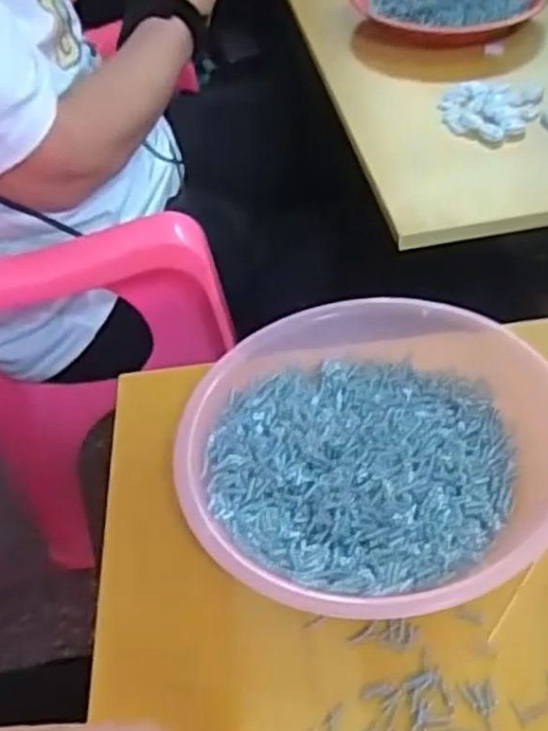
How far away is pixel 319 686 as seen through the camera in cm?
29.7

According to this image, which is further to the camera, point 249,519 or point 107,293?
point 107,293

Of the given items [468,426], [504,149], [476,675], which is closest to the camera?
[476,675]

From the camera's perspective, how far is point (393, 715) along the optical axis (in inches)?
11.11

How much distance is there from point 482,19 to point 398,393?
1.642ft

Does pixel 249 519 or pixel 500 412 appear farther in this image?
pixel 500 412

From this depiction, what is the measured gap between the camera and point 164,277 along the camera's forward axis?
26.78 inches

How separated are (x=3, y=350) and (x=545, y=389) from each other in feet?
1.829

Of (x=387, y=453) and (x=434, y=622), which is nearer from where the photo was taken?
(x=434, y=622)

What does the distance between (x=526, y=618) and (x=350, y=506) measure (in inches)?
3.72

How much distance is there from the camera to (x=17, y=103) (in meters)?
0.626

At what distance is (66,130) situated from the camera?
0.699 m

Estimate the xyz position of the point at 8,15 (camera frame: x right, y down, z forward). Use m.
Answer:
(-0.209, -0.278, 0.676)

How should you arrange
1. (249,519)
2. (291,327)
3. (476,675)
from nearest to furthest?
(476,675), (249,519), (291,327)

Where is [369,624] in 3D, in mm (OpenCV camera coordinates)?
(42, 114, 310)

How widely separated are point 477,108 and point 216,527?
464mm

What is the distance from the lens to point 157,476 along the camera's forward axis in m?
0.476

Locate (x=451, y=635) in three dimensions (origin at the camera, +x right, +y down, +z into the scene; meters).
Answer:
(0.077, 0.118, 0.303)

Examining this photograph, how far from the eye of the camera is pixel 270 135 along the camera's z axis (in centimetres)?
89.3

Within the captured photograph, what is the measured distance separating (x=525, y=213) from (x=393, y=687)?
1.199 ft

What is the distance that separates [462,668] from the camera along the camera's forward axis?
11.49 inches

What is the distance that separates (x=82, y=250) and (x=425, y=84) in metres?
0.334

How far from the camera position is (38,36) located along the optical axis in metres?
0.699
